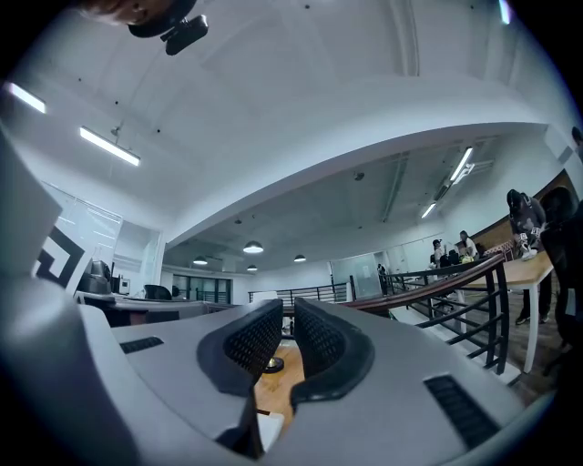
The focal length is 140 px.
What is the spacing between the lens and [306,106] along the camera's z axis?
5.588 feet

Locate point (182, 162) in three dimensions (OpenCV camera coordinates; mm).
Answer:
(-2424, -1558, 2481)

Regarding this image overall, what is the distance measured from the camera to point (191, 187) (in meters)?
2.971

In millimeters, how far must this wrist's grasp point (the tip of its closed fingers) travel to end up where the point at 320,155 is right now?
1426

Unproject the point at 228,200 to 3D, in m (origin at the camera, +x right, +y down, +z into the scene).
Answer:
(-0.827, -0.409, 1.754)

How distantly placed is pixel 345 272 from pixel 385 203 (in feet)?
12.820

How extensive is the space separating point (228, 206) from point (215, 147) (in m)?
1.715

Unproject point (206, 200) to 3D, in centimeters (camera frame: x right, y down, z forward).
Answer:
(-146.6, -53.4, 219.4)

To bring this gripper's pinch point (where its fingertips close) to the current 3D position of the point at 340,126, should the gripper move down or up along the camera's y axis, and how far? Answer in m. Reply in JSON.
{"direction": "up", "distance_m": 1.221}

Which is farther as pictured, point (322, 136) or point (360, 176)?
point (360, 176)

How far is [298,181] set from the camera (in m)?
1.403

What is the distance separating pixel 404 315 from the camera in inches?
98.09

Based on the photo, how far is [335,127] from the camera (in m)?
1.306

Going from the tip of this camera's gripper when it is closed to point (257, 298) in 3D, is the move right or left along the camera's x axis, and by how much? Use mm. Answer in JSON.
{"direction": "left", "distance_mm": 144}

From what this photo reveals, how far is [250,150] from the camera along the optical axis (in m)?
2.025

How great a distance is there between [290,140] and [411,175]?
3.759m

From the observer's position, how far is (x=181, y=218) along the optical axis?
2653 millimetres

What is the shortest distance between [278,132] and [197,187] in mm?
2226

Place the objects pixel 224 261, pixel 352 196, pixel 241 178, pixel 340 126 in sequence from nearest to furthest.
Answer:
pixel 340 126
pixel 241 178
pixel 352 196
pixel 224 261

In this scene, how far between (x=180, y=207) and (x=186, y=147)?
153.7 cm

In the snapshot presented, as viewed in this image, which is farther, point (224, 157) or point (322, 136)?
point (224, 157)

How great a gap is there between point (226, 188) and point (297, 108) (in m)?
1.711

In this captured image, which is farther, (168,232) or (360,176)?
(168,232)

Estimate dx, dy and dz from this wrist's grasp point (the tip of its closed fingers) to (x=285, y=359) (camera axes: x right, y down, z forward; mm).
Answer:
(-13, 625, 464)

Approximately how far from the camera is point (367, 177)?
3265 millimetres

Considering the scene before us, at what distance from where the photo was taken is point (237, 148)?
7.464ft

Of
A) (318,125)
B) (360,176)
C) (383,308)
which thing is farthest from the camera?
(360,176)
